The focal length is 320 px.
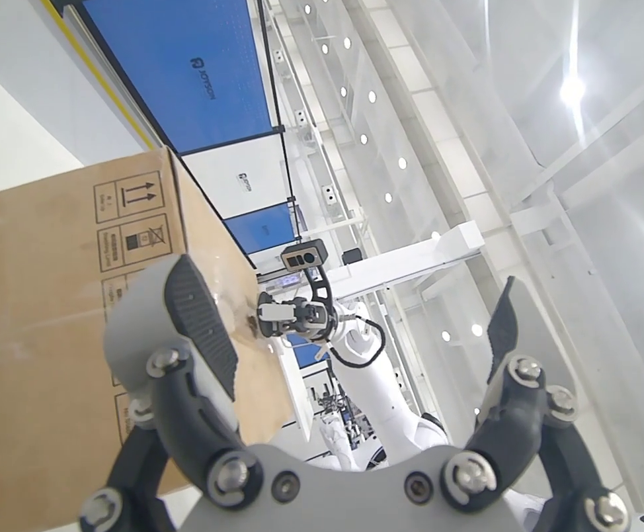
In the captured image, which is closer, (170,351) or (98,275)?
(170,351)

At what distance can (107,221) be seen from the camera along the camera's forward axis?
0.232 meters

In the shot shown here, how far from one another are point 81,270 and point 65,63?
7.281 ft

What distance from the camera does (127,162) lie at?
9.77 inches

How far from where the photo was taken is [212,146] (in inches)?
117.12

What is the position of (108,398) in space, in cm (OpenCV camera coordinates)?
(-12.6, 7.8, 19.4)

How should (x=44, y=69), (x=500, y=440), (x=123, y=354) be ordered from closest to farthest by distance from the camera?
(x=500, y=440) → (x=123, y=354) → (x=44, y=69)

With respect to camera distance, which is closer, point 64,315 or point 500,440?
point 500,440

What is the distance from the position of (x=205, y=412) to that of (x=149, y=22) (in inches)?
102.68

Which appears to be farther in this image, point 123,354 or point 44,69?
point 44,69

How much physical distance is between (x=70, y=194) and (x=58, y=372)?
12.7cm

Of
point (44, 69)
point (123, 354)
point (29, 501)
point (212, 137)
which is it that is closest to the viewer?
point (123, 354)

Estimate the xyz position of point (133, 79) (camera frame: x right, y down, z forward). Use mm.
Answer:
(-1326, -1302, 2255)

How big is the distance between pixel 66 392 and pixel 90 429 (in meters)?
0.028

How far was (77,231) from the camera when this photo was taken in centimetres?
23.0

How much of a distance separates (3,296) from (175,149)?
3.128 meters

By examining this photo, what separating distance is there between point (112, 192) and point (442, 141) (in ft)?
16.511

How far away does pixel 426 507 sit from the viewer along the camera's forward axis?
0.055 m

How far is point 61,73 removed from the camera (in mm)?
1653

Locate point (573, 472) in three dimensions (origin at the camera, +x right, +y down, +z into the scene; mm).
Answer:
(57, 48, 64)

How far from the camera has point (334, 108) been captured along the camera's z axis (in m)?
6.680

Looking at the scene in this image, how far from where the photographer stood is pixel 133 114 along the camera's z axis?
2429mm

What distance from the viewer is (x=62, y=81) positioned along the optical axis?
5.421 ft
